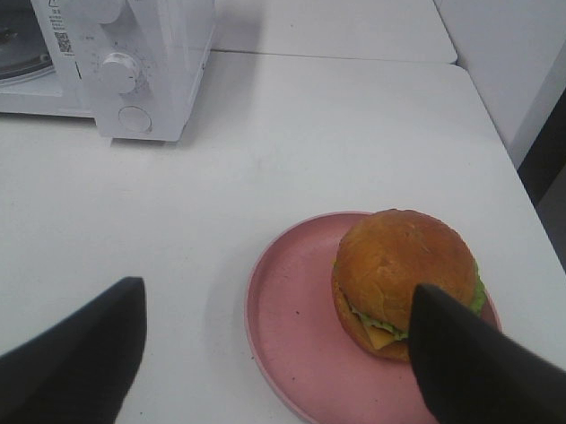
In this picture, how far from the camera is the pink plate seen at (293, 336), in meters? It's roughly 0.370 meters from the lens.
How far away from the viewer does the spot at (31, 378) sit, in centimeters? The depth is 7.0 centimeters.
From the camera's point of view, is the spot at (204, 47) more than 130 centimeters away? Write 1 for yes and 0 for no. 0
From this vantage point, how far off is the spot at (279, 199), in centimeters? Its depth is about 48.5 centimeters.
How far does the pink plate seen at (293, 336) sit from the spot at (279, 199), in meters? 0.163 meters or so.
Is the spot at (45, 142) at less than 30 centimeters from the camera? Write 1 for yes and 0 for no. 0
